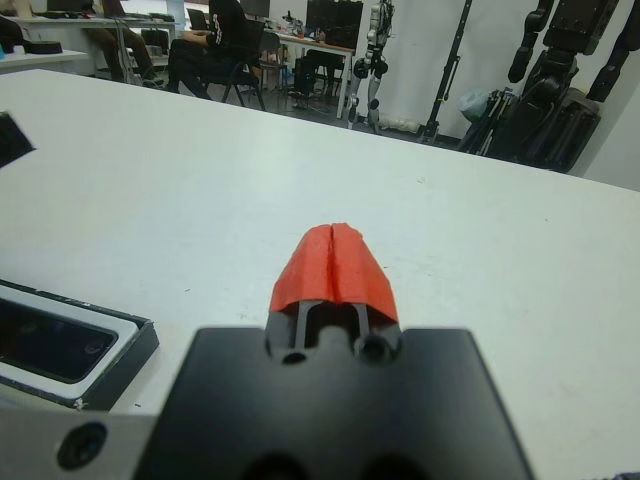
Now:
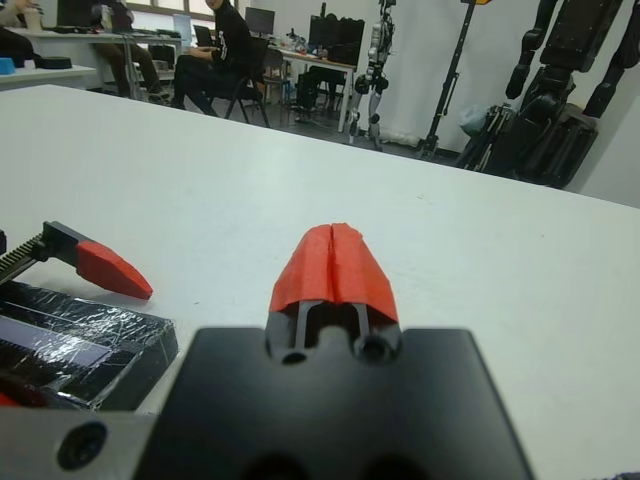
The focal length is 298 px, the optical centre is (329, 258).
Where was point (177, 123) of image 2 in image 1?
[172, 108]
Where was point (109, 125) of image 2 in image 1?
[101, 111]
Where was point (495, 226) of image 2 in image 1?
[497, 212]
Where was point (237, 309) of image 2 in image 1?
[234, 297]
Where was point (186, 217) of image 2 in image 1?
[181, 204]
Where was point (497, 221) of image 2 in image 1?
[499, 207]
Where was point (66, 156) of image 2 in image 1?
[58, 143]
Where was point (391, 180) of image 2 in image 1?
[391, 166]
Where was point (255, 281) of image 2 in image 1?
[252, 269]
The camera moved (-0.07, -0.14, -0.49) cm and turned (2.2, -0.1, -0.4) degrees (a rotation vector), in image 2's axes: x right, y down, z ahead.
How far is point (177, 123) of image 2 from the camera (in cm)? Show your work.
In image 1: (172, 108)
Lens distortion: small
Without the rotation = (172, 108) rotated by (-2.2, 0.1, 0.4) degrees = (177, 121)
Parallax in y = 121 - 123 = -2 px, too small to triangulate
Estimated depth ≈ 52.5 cm
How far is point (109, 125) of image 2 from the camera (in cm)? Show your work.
In image 1: (101, 111)
Lens distortion: small
Without the rotation = (101, 111) rotated by (-2.2, 0.1, 0.4) degrees = (107, 124)
Parallax in x = 107 - 109 = -2 px, too small to triangulate
Estimated depth ≈ 47.2 cm
